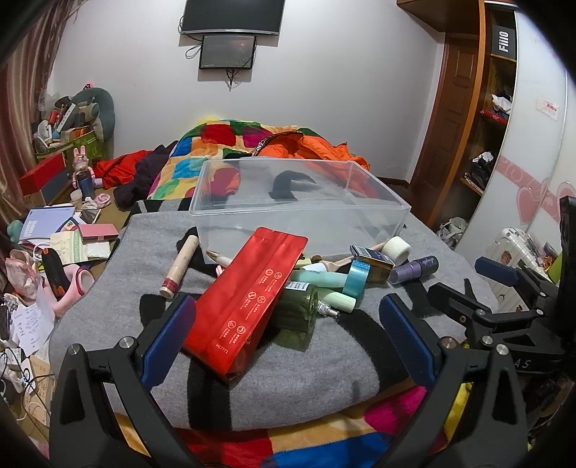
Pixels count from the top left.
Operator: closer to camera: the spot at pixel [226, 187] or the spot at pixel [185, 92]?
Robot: spot at pixel [226, 187]
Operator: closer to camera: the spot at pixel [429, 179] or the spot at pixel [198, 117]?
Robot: spot at pixel [198, 117]
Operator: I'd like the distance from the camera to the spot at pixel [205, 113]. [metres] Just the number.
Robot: 1.51
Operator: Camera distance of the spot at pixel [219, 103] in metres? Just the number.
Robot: 1.48
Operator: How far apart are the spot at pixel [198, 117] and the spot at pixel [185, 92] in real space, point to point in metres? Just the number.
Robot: 0.25
